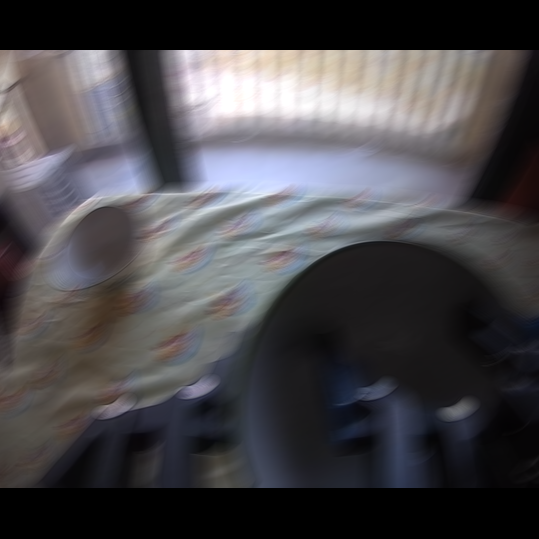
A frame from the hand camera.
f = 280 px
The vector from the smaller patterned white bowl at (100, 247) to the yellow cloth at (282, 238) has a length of 24.2cm.
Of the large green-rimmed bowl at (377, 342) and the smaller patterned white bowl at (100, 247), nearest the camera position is the large green-rimmed bowl.
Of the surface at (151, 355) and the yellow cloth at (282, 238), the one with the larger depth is the yellow cloth at (282, 238).
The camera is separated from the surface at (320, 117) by 50.1cm.
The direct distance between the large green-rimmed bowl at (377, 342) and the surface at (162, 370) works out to 23.0cm.
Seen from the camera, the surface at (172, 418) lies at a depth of 6.4cm.
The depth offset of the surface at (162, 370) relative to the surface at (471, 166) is -25.7cm.
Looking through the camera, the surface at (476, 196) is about 55.5cm away.
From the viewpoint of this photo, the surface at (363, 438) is 6.2cm away.
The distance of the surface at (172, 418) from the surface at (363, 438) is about 5.2cm.
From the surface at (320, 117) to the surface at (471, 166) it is 39.8cm.
